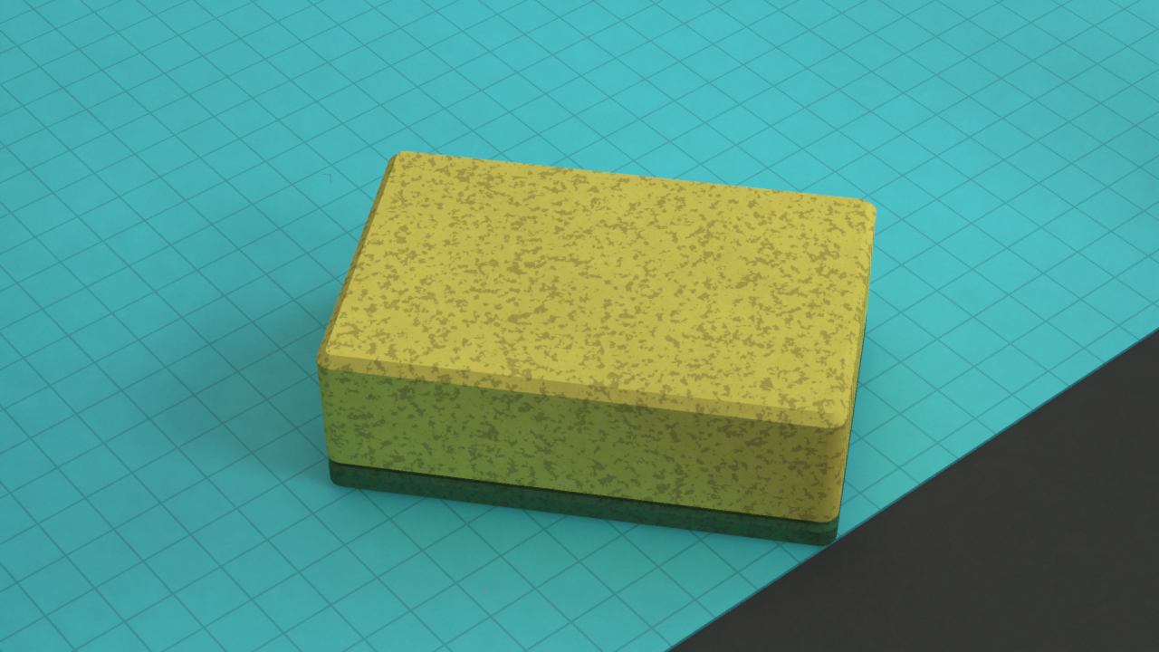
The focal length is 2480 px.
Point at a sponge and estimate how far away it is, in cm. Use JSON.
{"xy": [601, 347], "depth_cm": 48.0}
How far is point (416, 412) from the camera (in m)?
0.483
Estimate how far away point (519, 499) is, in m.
0.495
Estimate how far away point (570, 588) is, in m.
0.483
